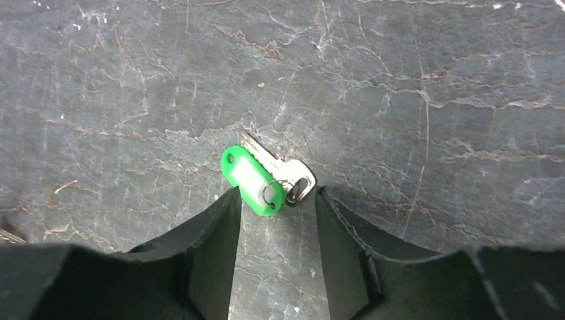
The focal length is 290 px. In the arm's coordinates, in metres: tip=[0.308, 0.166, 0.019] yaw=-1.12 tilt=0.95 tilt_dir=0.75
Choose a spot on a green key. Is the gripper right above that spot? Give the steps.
Green key: pixel (262, 190)
Where the gripper would land: (284, 191)
Gap right in the image: about -0.012 m
Gap up in the image: about 0.000 m
Image right, in the arm's axes = (cos(yaw), sin(yaw)) = (cos(-1.12), sin(-1.12)) = (0.436, -0.900)
Image up, in the arm's axes = (-sin(yaw), cos(yaw)) = (0.900, 0.436)
Move = gap right * image right + gap up * image up = -0.012 * (0.436, -0.900) + 0.000 * (0.900, 0.436) = (-0.005, 0.011) m
Goal = tip + move = (0.308, 0.166) + (-0.005, 0.011) = (0.303, 0.177) m
Length of the move = sqrt((-0.005)^2 + 0.011^2) = 0.012 m
Lined up (within 0.02 m)? 0.012 < 0.02, so yes
